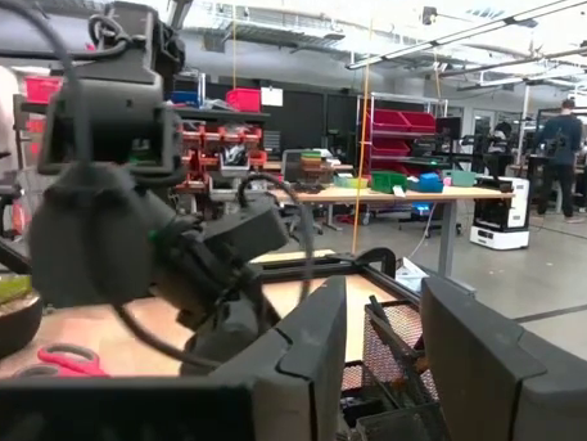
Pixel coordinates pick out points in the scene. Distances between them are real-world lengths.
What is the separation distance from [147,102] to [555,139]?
222.43 inches

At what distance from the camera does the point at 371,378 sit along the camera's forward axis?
0.41 metres

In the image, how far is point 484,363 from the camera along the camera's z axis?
63 mm

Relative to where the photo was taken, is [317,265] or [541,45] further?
[541,45]

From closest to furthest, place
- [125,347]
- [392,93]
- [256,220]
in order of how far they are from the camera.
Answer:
[256,220]
[125,347]
[392,93]

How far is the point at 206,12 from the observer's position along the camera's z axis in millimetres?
5052

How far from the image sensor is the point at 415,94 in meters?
5.42

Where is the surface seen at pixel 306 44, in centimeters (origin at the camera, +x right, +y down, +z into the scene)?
(17.7, -222.7, 525.4)

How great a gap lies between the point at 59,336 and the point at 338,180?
2462 mm

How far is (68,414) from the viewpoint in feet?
0.12

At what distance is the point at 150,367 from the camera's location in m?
0.49

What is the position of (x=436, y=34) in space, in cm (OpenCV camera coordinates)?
(183.7, -239.9, 513.4)

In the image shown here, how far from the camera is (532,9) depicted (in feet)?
14.22

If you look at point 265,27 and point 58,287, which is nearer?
point 58,287

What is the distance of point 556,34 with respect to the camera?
4918mm

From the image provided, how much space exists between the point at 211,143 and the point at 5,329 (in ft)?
6.13

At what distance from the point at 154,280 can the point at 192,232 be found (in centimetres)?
4.5

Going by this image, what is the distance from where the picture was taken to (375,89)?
17.832 feet

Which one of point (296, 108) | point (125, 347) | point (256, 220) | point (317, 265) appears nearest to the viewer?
point (256, 220)

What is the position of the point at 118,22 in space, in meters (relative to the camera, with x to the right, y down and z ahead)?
(-0.163, -0.186, 0.410)

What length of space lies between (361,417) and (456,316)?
1.121 ft

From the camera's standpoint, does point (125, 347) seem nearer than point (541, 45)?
Yes

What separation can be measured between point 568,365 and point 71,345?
1.862 ft
